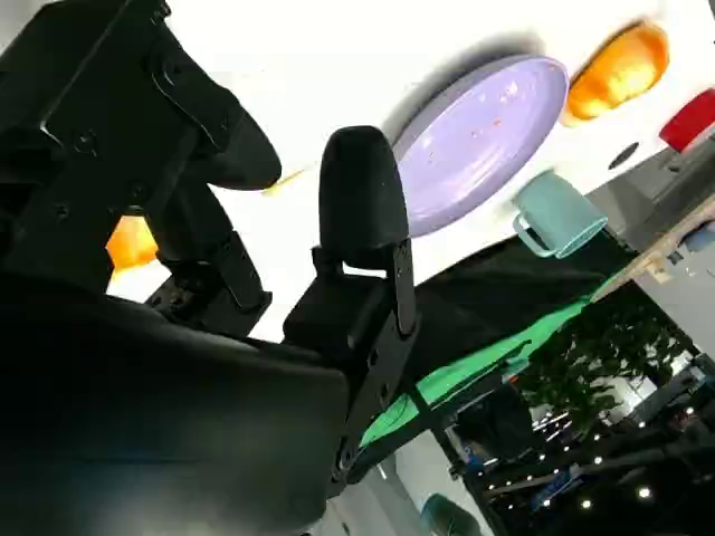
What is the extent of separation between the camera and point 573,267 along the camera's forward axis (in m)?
1.110

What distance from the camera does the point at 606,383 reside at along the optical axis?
12.959 ft

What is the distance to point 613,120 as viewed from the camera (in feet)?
1.800

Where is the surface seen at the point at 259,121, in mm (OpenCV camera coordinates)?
(-56, -86, 248)

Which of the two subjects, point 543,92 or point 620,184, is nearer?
point 543,92

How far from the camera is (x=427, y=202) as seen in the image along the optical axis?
423mm

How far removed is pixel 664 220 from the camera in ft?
6.054

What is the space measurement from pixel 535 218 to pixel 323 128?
37.9 cm

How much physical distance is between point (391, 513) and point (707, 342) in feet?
6.061

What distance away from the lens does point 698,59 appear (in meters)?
0.541

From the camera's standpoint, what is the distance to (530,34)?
317 mm

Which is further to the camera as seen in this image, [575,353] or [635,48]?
[575,353]

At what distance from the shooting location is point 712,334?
7.214ft

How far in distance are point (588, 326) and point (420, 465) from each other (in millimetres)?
2717

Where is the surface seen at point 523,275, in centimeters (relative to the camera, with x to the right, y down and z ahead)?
(41.0, 0.7, 108.3)

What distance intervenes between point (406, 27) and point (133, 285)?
0.247 meters

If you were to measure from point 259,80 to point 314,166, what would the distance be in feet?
0.283

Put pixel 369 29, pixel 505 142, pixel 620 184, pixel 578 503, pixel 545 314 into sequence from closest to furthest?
pixel 369 29 → pixel 505 142 → pixel 545 314 → pixel 620 184 → pixel 578 503

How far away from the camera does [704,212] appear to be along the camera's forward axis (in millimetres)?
1707

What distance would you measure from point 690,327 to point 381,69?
2.691m

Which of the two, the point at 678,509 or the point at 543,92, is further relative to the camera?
the point at 678,509

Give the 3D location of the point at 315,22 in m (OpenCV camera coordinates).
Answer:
(-0.021, -0.125, 0.218)

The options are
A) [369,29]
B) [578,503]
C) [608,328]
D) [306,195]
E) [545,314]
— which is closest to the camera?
[369,29]
